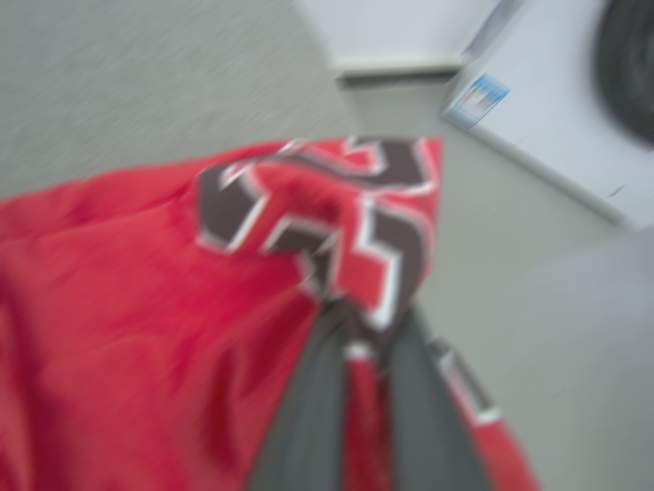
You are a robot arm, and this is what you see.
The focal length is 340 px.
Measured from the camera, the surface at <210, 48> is 9.4 in away.
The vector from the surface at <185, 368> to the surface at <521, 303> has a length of 25.1 in.
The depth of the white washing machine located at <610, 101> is 19.7 in.
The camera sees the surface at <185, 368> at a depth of 5.6 in.
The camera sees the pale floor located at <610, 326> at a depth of 24.7 in.
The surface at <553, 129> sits 24.4 in from the camera.
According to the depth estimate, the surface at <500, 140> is 27.5 in from the camera.
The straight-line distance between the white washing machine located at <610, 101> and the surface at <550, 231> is 11.2 in.
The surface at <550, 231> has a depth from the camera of 27.1 in.
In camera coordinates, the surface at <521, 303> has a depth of 23.9 in.
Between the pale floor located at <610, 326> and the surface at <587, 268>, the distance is 5.1 in.
